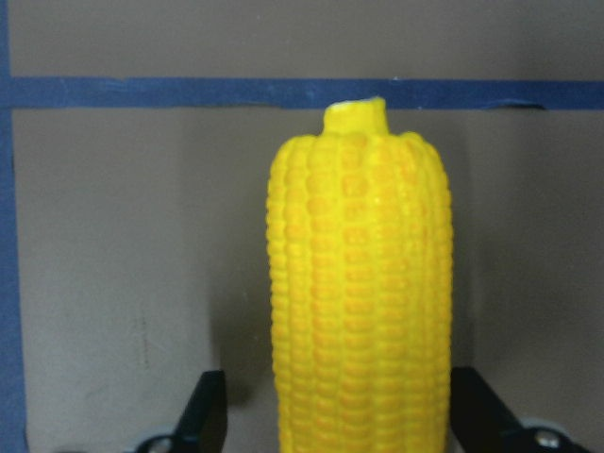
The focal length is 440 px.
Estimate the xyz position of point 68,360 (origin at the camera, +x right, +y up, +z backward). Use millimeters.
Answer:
(-80, -45, -148)

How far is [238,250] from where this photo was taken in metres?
0.148

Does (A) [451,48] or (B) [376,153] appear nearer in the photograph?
(B) [376,153]

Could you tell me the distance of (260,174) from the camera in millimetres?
147

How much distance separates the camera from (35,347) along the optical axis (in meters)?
0.147

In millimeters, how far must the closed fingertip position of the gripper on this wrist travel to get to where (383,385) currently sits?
54

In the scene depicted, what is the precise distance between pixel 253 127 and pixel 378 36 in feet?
0.169

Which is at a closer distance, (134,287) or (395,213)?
(395,213)

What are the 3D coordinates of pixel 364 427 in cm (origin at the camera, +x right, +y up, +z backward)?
(1.6, -5.0, -11.1)

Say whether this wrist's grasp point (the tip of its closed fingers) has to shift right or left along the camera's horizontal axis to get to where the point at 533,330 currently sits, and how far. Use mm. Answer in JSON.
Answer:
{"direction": "right", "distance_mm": 71}

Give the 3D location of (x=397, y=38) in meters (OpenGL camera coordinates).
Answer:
(0.031, 0.063, -0.146)

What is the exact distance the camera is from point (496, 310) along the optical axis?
156 mm

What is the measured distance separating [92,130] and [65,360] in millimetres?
78

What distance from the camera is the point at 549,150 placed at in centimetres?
15.2

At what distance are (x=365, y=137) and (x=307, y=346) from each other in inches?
2.20

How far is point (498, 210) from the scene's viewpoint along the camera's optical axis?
0.153 meters

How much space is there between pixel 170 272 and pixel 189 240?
0.041 feet

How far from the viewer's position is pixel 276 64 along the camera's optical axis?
0.473ft

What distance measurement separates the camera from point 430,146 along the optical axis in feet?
0.384

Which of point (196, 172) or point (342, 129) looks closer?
point (342, 129)

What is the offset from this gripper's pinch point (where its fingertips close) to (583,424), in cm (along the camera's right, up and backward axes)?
(9.2, -1.5, -0.1)

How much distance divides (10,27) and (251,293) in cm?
11.5

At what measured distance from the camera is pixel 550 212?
0.154 m

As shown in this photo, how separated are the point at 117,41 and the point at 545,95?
0.473 feet
